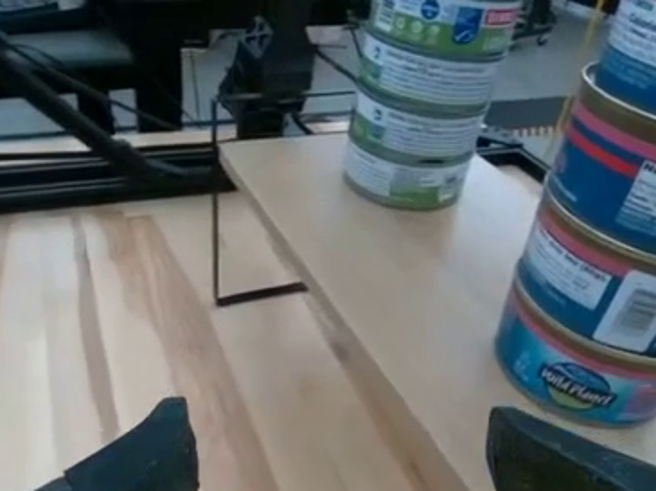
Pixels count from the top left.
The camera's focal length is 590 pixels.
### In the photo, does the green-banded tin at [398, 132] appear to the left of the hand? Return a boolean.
False

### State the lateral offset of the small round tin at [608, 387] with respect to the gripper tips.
112 mm to the right

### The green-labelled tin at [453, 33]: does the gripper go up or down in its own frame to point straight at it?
Up

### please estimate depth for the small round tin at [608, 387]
229 mm

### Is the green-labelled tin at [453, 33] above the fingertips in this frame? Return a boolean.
True

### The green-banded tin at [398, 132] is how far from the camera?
350 mm

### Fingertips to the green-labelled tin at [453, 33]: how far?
277 mm

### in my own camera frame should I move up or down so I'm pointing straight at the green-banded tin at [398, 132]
Up

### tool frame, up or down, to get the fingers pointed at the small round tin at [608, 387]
Down

